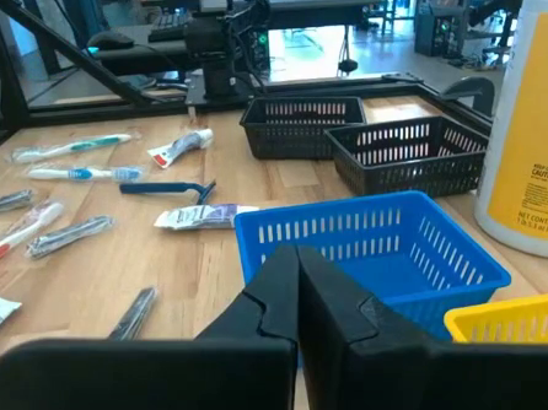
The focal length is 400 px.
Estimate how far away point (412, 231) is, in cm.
32.0
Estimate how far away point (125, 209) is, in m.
0.434
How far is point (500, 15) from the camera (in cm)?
429.1
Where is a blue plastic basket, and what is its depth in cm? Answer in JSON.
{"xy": [390, 237], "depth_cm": 32.7}
